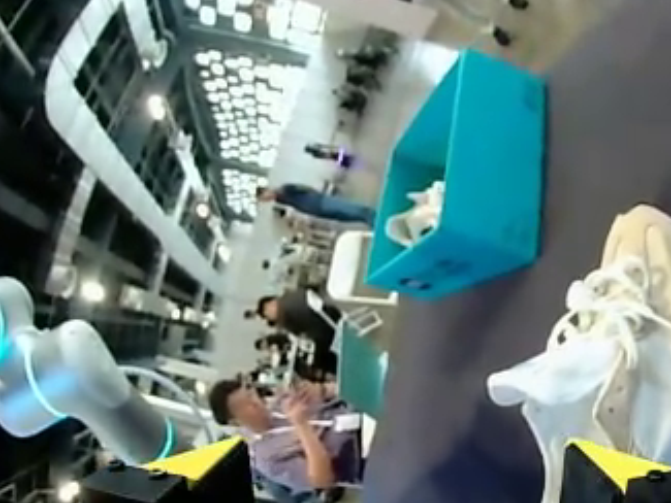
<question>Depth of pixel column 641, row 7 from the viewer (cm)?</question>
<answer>Close to 36 centimetres.</answer>
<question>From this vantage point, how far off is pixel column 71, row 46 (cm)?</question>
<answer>413 centimetres or so.</answer>
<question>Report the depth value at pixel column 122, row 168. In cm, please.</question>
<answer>About 590 centimetres from the camera.</answer>
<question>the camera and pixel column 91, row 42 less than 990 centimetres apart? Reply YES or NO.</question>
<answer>YES</answer>
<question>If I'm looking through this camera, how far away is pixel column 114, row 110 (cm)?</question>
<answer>About 555 centimetres from the camera.</answer>
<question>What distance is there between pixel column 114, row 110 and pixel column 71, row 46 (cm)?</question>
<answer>About 148 centimetres.</answer>
